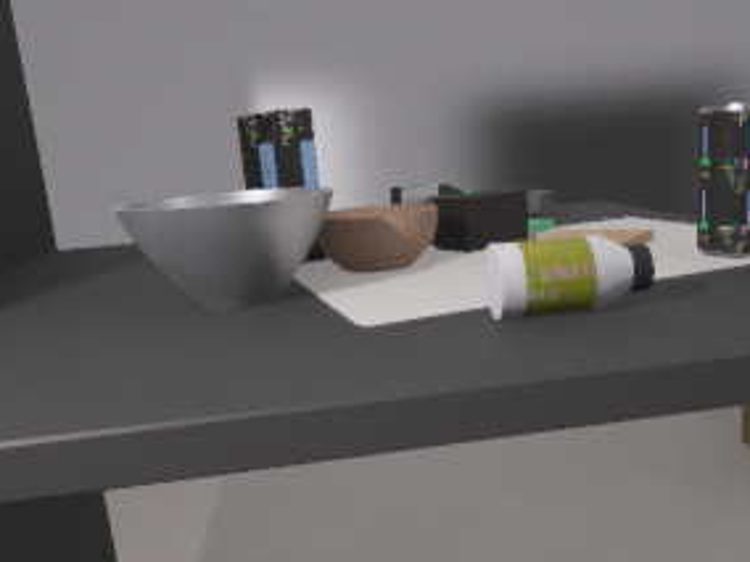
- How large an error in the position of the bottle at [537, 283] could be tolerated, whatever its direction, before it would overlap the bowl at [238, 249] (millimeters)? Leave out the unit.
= 137
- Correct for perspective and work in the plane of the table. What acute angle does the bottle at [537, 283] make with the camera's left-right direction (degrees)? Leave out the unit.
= 4
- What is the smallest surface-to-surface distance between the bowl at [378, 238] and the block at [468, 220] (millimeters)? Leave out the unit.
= 35
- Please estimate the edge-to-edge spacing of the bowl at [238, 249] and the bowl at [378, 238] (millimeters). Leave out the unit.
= 23
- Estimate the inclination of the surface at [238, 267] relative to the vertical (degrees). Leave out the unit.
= 35
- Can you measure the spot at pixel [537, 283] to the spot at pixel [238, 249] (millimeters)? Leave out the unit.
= 210
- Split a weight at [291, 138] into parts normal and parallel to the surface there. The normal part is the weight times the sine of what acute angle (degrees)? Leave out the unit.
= 1
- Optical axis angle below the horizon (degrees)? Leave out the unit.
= 11
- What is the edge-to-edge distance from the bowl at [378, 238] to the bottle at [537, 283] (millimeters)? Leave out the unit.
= 166
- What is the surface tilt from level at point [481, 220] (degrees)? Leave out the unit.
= 90
